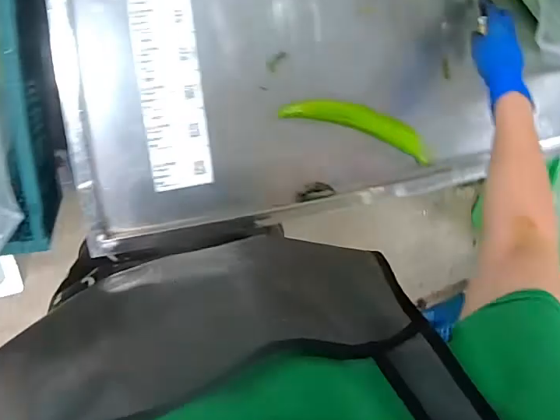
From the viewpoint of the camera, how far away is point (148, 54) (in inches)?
18.41

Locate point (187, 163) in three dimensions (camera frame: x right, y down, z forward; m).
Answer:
(-0.099, -0.050, 0.509)

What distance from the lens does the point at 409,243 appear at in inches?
65.22

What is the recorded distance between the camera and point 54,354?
0.830ft

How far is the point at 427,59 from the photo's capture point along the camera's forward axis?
61.2 cm

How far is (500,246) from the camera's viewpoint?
40.4 centimetres

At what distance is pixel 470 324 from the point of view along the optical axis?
0.31 meters

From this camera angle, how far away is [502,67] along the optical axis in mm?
522

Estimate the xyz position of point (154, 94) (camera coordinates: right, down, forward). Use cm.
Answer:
(-12.9, -12.1, 47.9)

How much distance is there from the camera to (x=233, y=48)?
50.0 centimetres

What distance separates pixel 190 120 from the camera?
500 millimetres

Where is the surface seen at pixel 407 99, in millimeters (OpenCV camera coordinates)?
(168, -138, 594)
